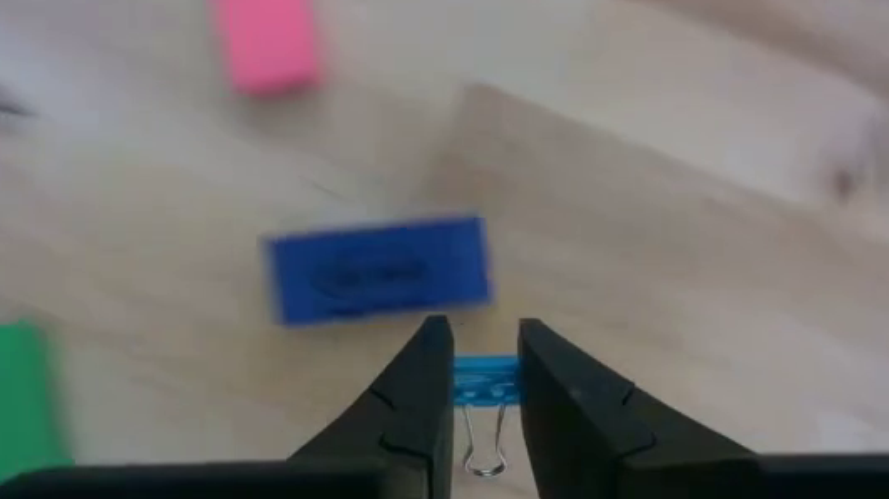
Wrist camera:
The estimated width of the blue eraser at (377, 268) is 2 centimeters.
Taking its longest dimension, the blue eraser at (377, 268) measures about 5 centimeters.
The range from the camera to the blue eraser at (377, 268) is 13 centimeters.
